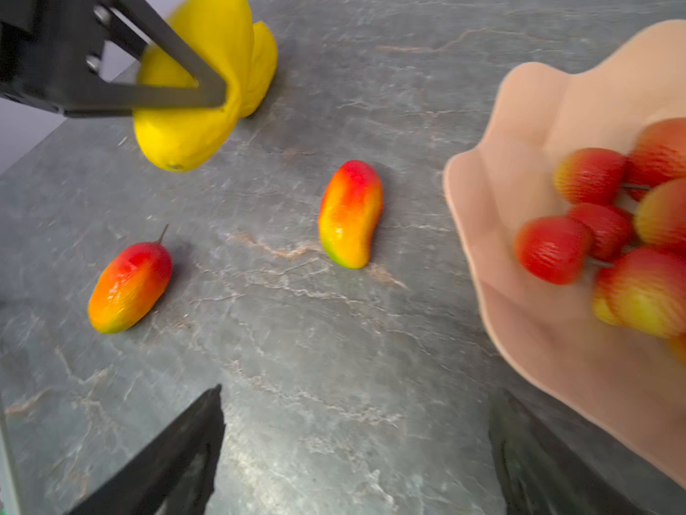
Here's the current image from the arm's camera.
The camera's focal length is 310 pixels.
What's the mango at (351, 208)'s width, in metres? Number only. 0.045
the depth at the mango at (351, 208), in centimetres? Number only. 22.9
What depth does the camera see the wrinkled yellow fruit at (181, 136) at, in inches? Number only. 7.3
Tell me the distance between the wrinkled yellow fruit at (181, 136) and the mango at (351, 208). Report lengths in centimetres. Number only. 11.8
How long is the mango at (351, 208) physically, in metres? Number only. 0.079
